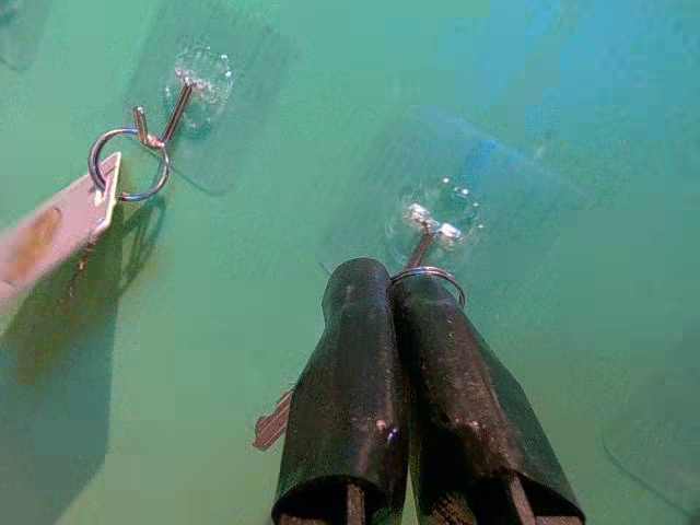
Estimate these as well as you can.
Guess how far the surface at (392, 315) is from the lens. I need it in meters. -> 0.079 meters
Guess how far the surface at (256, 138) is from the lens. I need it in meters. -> 0.148 meters
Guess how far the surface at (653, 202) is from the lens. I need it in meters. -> 0.109 meters
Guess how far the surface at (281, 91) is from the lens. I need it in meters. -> 0.143 meters
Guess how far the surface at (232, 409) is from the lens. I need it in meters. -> 0.155 meters
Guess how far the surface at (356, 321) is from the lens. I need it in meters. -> 0.072 meters
